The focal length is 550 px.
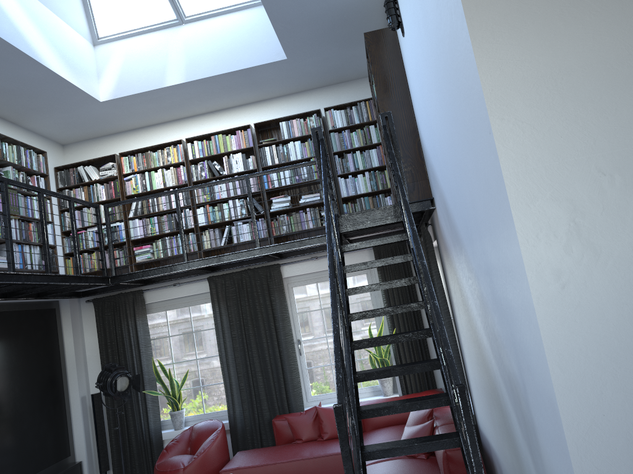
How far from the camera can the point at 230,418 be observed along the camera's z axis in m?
6.59

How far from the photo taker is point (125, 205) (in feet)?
23.0

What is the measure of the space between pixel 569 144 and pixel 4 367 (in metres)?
5.88

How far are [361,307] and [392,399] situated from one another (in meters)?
1.16

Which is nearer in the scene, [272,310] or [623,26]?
[623,26]

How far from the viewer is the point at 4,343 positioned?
5.79m

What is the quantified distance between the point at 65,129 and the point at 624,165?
6.62 meters

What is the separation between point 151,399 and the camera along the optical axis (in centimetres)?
673

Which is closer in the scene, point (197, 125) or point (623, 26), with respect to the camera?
point (623, 26)

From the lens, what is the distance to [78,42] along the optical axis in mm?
6073

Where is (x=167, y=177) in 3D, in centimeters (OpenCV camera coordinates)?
(-188, -48, 692)

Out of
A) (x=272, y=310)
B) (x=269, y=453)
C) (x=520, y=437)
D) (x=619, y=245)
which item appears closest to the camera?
(x=619, y=245)

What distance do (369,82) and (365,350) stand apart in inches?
126

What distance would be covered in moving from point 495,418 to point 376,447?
3.52 feet

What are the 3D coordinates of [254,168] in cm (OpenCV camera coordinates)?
(-76, -58, 679)

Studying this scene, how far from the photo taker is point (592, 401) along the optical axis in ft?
6.39

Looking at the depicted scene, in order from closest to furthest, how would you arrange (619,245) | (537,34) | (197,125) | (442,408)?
1. (619,245)
2. (537,34)
3. (442,408)
4. (197,125)

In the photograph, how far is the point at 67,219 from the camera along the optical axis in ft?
23.1

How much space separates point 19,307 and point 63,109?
7.55 feet

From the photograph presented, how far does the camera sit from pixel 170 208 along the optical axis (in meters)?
6.88

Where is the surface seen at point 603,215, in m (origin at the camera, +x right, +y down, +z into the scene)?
(1.06, 0.00, 2.03)

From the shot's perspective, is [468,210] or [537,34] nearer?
[537,34]

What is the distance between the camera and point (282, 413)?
6522 mm
